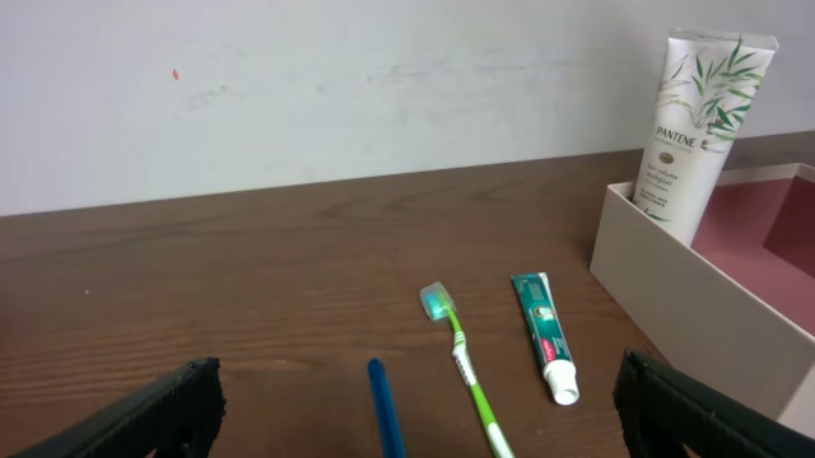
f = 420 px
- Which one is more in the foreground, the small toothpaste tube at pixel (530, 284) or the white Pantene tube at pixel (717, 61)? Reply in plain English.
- It looks like the white Pantene tube is nearer.
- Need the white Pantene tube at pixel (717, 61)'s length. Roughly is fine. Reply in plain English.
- That's around 5 inches.
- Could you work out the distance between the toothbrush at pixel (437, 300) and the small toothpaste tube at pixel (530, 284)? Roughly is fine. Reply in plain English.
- About 3 inches.
